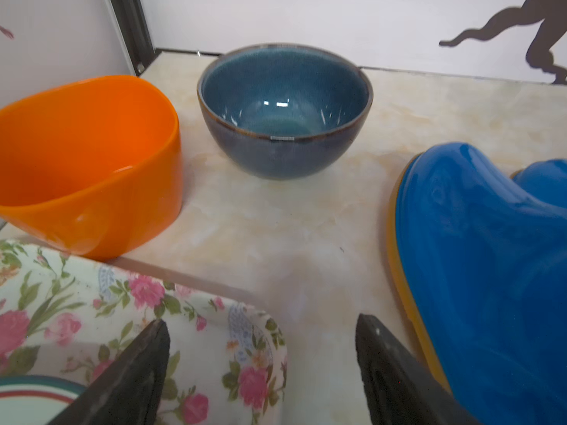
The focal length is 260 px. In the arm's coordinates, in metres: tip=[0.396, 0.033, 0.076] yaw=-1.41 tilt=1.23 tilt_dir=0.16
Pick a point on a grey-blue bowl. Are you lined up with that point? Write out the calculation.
Grey-blue bowl: at (285, 99)
Going straight down, the gripper lands at: (257, 372)
Offset right in the image ≈ 0.028 m
Offset up in the image ≈ 0.219 m
Image right, in the arm's axes = (cos(yaw), sin(yaw)) = (cos(-1.41), sin(-1.41)) = (0.160, -0.987)
Image up, in the arm's axes = (-sin(yaw), cos(yaw)) = (0.987, 0.160)
Move = offset right × image right + offset up × image up = 0.028 × (0.160, -0.987) + 0.219 × (0.987, 0.160) = (0.221, 0.007) m
Goal = tip + move = (0.396, 0.033) + (0.221, 0.007) = (0.617, 0.040) m
Length of the move = √(0.221² + 0.007²) = 0.221 m
Lined up (within 0.02 m)? 0.221 ≥ 0.02, so no
